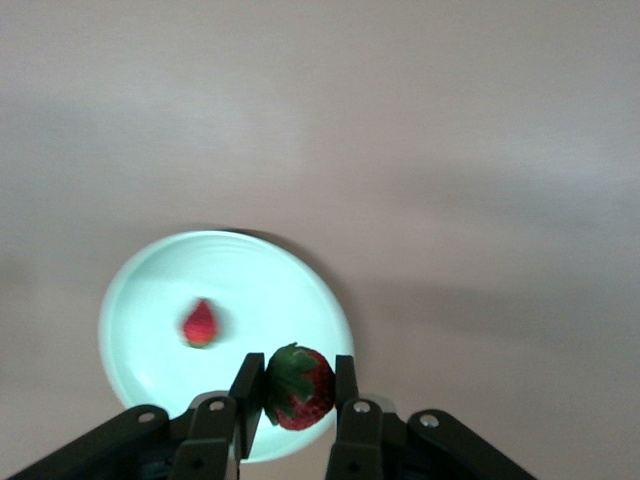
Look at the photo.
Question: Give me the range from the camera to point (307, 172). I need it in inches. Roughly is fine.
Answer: 12 inches

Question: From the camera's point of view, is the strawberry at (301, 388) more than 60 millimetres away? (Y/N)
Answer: Y

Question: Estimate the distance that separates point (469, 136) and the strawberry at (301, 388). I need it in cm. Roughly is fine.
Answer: 22 centimetres

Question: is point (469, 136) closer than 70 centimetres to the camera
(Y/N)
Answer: Y

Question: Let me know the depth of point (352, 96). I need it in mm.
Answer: 279 millimetres

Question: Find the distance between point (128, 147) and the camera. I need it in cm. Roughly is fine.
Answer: 30 centimetres

